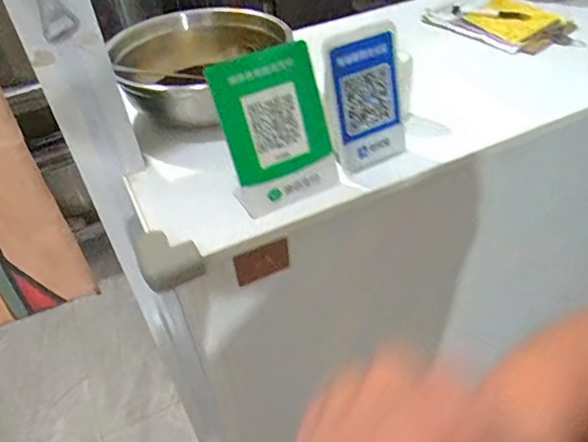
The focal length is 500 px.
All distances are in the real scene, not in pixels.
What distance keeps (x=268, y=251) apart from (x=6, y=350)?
64.70 inches

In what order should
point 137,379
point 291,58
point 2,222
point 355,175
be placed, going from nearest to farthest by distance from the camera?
1. point 291,58
2. point 355,175
3. point 2,222
4. point 137,379

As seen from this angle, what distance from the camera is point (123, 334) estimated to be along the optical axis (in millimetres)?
1698

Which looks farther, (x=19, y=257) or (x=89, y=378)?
(x=89, y=378)

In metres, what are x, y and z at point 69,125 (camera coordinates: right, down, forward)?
(-0.250, -0.106, 0.552)

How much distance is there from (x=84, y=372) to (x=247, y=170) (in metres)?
1.48

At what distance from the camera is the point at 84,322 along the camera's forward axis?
67.11 inches

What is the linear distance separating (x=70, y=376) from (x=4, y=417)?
0.26 meters

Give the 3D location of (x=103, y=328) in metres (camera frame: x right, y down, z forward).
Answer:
(-0.652, 0.368, 1.700)

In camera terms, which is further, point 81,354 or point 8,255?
point 81,354

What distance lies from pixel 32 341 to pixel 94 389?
0.987ft

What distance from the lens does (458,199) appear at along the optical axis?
634mm

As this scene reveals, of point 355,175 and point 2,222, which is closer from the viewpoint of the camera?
point 355,175

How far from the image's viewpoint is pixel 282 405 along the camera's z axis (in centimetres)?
70.4

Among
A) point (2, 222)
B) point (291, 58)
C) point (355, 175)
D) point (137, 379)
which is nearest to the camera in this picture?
point (291, 58)

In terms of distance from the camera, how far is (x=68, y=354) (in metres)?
1.72

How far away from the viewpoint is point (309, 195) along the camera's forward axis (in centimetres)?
56.1

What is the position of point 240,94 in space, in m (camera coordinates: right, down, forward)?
(-0.055, -0.130, 0.511)

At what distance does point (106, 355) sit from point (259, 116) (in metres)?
1.44

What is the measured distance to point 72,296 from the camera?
0.73m

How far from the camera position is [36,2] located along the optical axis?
1.518ft

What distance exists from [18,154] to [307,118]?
347 mm

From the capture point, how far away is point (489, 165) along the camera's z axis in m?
0.64
